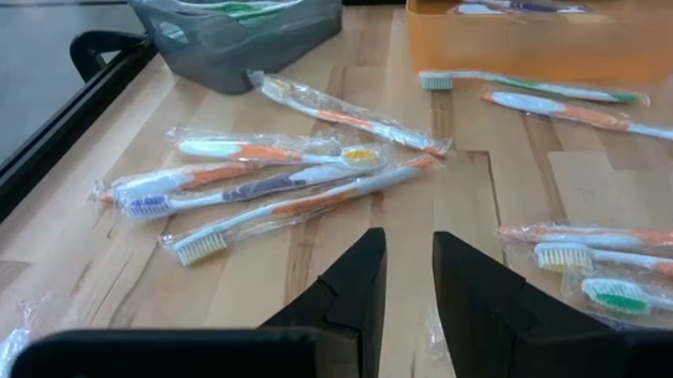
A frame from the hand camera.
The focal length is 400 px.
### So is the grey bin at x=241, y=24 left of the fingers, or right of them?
Left.

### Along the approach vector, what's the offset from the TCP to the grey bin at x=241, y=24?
0.297 meters.

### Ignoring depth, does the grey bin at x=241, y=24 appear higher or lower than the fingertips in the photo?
Higher.

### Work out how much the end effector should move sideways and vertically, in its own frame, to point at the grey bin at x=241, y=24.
Left by 0.133 meters and up by 0.061 meters.

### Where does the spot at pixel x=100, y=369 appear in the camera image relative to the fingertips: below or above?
Below.

